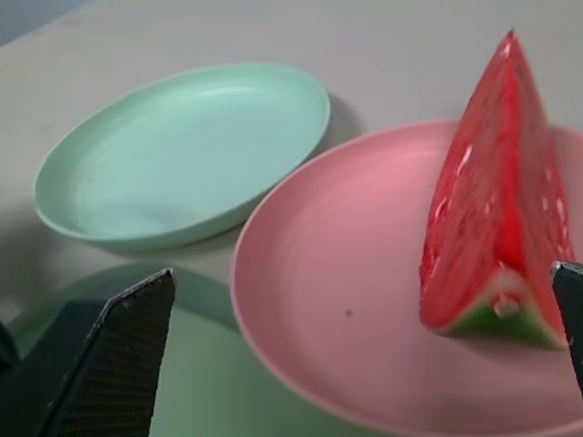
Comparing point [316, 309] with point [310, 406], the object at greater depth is point [316, 309].
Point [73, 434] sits 6.1 cm from the camera.
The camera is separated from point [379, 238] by 26.3 cm.
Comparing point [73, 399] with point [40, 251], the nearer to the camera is point [73, 399].
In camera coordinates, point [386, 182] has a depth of 29.1 cm.
